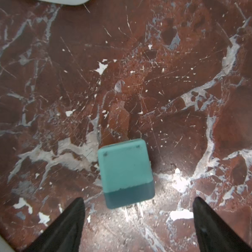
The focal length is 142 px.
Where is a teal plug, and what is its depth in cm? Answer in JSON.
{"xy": [125, 174], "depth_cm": 11.1}
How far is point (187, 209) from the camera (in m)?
0.14
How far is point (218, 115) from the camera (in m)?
0.15
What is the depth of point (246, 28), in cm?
15.0
